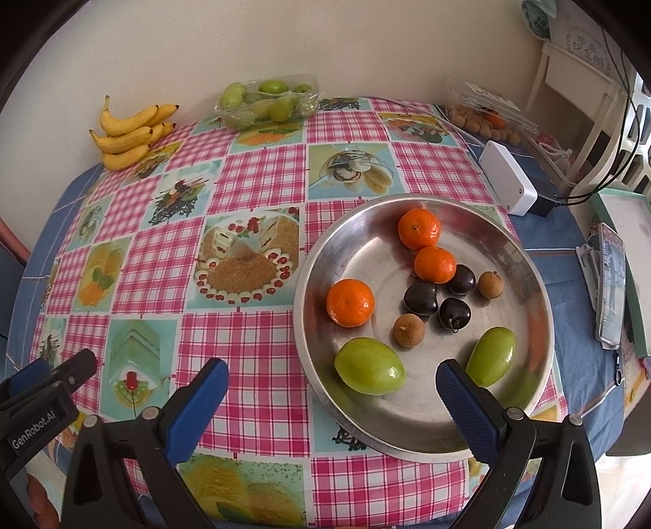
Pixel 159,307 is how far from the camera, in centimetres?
21.8 centimetres
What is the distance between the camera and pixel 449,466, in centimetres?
14.4 centimetres
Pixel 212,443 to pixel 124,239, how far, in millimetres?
300 millimetres
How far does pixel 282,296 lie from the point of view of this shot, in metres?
0.220 metres
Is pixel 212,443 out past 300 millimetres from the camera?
no
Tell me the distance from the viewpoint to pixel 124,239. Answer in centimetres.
26.6 centimetres
